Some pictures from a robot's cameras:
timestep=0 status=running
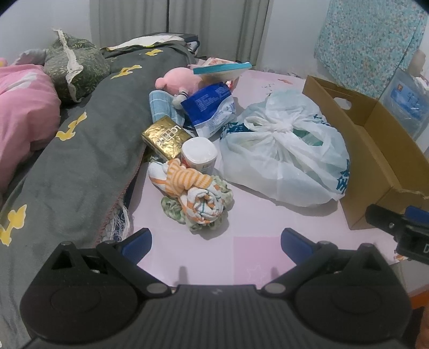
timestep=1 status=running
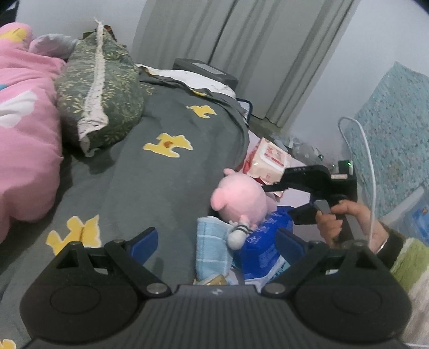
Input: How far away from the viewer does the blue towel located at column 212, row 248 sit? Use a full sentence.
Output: The blue towel located at column 212, row 248 appears at a camera distance of 24.0 cm.
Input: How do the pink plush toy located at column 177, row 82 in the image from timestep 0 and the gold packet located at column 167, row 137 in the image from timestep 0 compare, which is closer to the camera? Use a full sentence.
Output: Between the pink plush toy located at column 177, row 82 in the image from timestep 0 and the gold packet located at column 167, row 137 in the image from timestep 0, the one closer to the camera is the gold packet.
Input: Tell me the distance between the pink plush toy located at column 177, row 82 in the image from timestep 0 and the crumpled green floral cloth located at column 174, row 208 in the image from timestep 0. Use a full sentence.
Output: The Euclidean distance from the pink plush toy located at column 177, row 82 in the image from timestep 0 to the crumpled green floral cloth located at column 174, row 208 in the image from timestep 0 measures 25.7 cm.
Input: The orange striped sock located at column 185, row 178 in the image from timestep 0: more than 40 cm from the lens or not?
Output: no
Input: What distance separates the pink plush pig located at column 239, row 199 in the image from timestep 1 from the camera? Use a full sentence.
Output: The pink plush pig located at column 239, row 199 in the image from timestep 1 has a depth from the camera of 28.4 cm.
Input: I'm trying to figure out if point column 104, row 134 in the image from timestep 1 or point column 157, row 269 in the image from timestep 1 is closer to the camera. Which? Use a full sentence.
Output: Of point column 104, row 134 in the image from timestep 1 and point column 157, row 269 in the image from timestep 1, the one in front from the camera's view is point column 157, row 269 in the image from timestep 1.
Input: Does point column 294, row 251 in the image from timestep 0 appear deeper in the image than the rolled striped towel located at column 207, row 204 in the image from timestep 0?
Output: no
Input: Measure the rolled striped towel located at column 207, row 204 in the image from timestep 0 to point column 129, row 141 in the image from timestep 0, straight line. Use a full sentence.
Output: The distance separating the rolled striped towel located at column 207, row 204 in the image from timestep 0 and point column 129, row 141 in the image from timestep 0 is roughly 16.2 cm.
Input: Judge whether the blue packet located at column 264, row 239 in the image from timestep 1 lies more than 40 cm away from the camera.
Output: no
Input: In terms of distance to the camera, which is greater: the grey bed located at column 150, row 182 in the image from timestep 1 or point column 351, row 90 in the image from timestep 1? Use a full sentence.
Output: Of the grey bed located at column 150, row 182 in the image from timestep 1 and point column 351, row 90 in the image from timestep 1, the one farther from the camera is point column 351, row 90 in the image from timestep 1.
